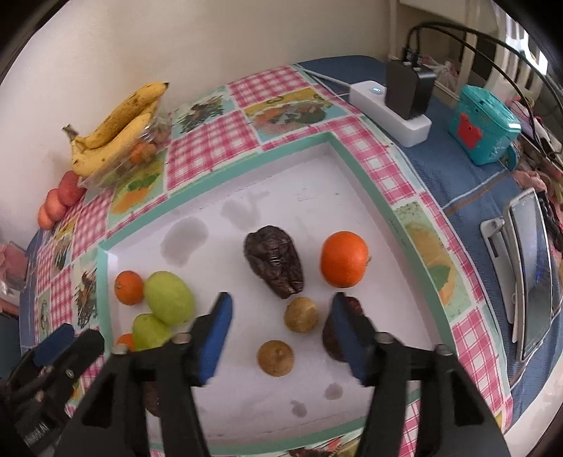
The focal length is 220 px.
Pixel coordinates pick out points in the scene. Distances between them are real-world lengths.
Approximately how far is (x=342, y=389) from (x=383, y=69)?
50.8 cm

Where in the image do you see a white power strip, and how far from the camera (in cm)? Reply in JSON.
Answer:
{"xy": [404, 130], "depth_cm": 19.1}

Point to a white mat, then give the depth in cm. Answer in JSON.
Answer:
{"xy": [281, 210], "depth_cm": 19.4}

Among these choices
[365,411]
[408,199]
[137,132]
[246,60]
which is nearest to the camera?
[365,411]

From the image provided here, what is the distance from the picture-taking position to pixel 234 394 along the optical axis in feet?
0.464

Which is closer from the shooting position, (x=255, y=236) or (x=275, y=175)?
(x=255, y=236)

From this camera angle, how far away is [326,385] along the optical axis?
0.134 m

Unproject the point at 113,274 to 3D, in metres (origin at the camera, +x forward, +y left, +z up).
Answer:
(0.204, 0.204, -0.040)

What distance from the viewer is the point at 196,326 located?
0.271ft

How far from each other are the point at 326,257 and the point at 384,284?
0.057 m

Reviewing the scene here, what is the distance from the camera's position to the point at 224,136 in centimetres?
25.2

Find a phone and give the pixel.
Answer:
(532, 266)

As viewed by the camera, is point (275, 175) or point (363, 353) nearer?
point (363, 353)

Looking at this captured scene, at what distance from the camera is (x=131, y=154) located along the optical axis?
252 mm

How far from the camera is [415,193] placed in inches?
7.10

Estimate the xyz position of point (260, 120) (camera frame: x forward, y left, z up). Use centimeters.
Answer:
(25.5, 2.6, 16.2)

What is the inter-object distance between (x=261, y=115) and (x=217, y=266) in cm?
21.4

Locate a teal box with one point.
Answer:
(484,125)

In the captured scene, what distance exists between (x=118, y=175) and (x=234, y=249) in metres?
0.282

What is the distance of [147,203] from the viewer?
234mm

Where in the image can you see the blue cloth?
(468, 183)

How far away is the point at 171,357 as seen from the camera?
0.062 metres
